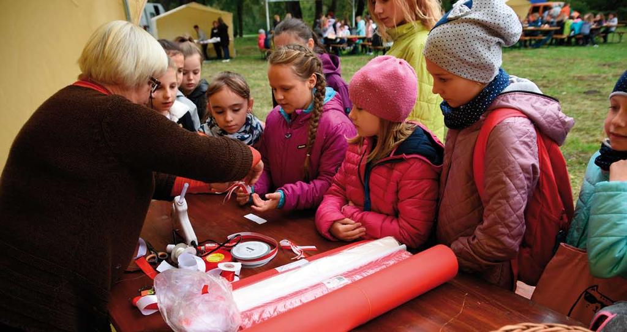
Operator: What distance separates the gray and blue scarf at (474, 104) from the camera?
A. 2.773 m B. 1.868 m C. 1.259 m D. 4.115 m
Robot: C. 1.259 m
